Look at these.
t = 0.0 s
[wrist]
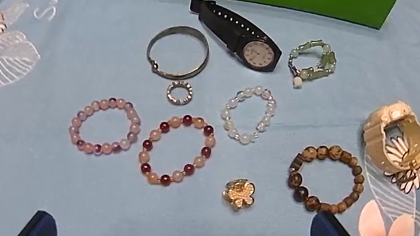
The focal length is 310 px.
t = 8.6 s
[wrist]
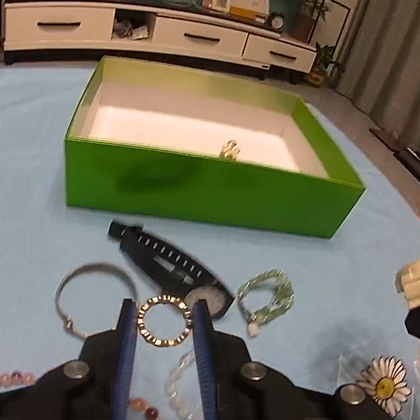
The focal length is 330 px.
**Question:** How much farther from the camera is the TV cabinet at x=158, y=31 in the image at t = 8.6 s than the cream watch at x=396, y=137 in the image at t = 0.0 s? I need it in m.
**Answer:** 1.399 m.

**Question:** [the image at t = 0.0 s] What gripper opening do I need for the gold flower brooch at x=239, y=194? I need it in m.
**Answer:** 0.023 m.

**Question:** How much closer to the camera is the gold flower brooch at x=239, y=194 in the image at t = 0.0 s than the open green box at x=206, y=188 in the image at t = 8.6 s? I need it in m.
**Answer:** 0.054 m.

